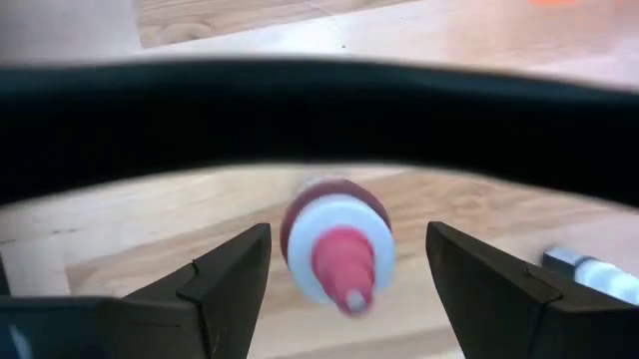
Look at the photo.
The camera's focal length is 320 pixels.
What about the red bottle located at (336, 242), within 5 cm of the jaw tips?
Answer: yes
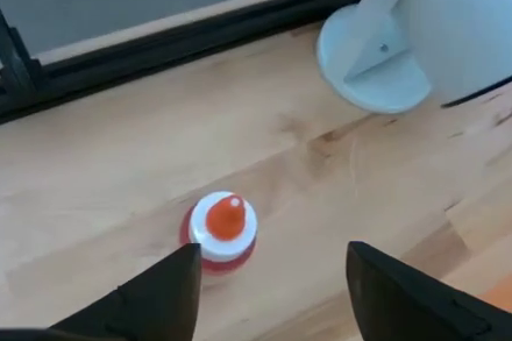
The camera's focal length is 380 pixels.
What about the small red bottle located at (219, 232), within 2.5 cm of the jaw tips?
Answer: no
